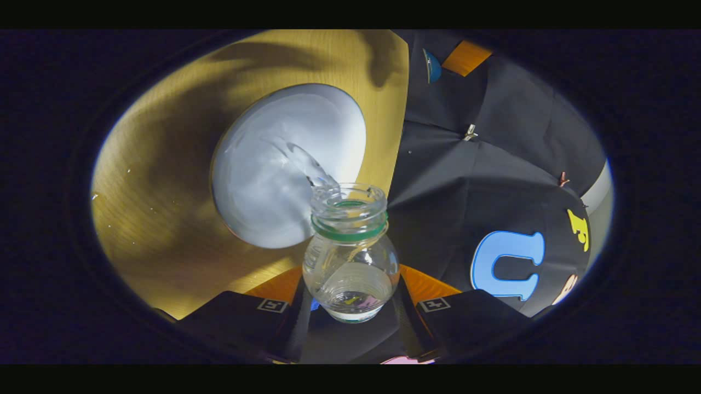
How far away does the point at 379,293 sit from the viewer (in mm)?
100

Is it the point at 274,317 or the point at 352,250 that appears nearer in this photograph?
the point at 274,317

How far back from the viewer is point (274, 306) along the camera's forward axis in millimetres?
73

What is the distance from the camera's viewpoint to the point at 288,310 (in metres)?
0.07

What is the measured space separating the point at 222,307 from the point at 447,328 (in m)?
0.11

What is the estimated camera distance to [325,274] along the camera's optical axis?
9.8 centimetres

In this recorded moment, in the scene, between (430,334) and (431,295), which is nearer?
(430,334)

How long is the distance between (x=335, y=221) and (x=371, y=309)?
0.07 meters

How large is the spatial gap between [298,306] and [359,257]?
4.7cm

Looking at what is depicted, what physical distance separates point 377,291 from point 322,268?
1.46 inches

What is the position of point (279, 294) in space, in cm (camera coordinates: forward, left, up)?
(9.2, 4.0, -5.4)

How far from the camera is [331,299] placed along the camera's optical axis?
9.9 cm

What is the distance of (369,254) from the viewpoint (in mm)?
96

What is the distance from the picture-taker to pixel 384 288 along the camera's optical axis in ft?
0.33

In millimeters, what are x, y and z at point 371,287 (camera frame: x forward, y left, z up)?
(98, -15, -49)

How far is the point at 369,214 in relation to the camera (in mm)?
84
